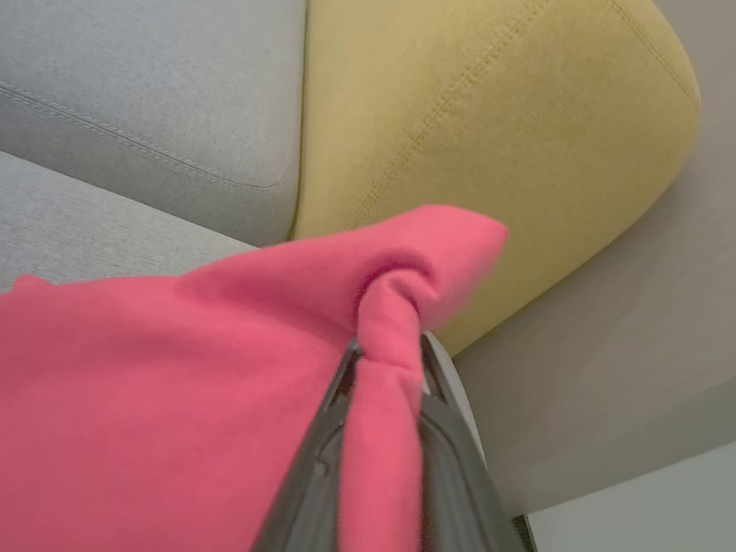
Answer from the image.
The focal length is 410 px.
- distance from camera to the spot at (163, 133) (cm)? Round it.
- 42 centimeters
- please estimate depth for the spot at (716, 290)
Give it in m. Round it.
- 0.38 meters
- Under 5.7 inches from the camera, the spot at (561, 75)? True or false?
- False
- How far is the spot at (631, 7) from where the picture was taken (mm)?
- 337 millimeters
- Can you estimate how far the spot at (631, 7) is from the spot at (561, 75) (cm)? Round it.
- 8 centimeters
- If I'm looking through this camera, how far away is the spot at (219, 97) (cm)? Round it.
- 50 centimeters
